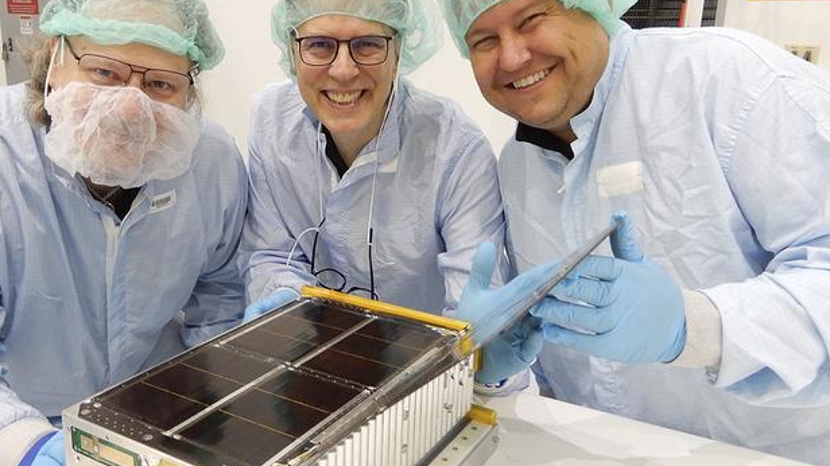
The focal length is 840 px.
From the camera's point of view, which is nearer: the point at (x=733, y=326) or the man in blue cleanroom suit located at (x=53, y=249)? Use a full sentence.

In the comparison between the point at (x=733, y=326) and the man in blue cleanroom suit located at (x=53, y=249), the closer to the camera is the point at (x=733, y=326).

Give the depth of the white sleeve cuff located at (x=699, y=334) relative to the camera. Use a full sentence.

The white sleeve cuff located at (x=699, y=334) has a depth from the camera of 95.1 cm.

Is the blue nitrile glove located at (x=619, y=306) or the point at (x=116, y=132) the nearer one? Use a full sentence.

Weighing the blue nitrile glove located at (x=619, y=306) against the point at (x=116, y=132) for camera distance, the nearer is the blue nitrile glove located at (x=619, y=306).

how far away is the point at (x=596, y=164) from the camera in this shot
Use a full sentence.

The point at (x=596, y=164) appears at a camera distance of 113.2 cm.

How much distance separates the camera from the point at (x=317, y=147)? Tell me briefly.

The point at (x=317, y=147) sits 142.9 cm from the camera.

